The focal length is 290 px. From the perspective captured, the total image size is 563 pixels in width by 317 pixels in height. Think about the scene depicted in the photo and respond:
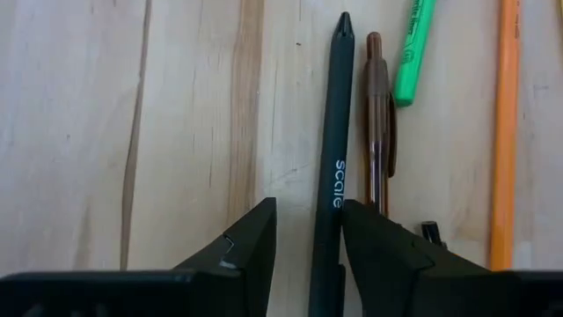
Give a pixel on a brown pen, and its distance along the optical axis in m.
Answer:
(376,123), 0.112 m

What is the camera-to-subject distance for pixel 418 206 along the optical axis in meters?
0.122

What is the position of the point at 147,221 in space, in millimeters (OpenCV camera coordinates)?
(-48, 21, 100)

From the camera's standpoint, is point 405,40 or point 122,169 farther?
point 405,40

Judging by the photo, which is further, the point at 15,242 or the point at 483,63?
the point at 483,63

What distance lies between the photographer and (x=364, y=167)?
4.58 inches

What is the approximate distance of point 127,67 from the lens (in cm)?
10.4

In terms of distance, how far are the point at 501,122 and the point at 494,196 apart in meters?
0.035

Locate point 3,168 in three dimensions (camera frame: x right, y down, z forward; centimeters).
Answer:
(-9.3, 0.2, 9.3)

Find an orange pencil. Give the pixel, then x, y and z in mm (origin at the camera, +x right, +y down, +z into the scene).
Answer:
(504,132), at (102, -13, 131)

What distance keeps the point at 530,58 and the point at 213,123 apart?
0.521 feet

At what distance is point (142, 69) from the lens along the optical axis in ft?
0.344

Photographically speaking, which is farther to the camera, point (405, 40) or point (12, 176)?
point (405, 40)

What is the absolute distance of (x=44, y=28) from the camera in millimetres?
99

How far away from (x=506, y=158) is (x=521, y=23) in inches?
2.83

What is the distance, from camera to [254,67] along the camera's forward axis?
0.113 m

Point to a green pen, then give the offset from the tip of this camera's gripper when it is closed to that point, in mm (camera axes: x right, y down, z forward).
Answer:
(412,53), offset (44, -65, 10)

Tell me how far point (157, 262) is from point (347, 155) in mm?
81

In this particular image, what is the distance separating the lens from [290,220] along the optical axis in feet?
0.361

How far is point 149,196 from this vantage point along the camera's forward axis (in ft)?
0.332

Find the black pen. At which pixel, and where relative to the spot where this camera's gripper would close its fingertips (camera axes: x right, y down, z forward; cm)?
[332, 167], offset (0.8, -1.7, -0.4)
